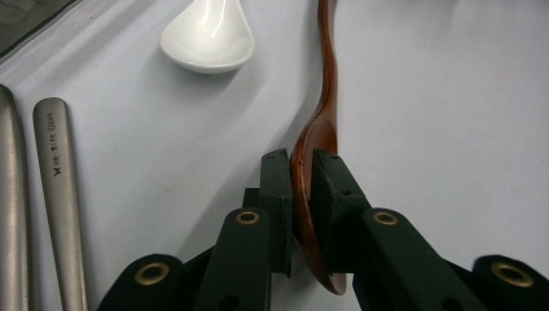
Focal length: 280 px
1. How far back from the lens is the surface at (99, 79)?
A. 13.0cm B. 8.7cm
A
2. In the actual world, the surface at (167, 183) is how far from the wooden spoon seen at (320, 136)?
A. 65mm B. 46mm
A
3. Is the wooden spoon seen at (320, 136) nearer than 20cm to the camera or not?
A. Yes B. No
A
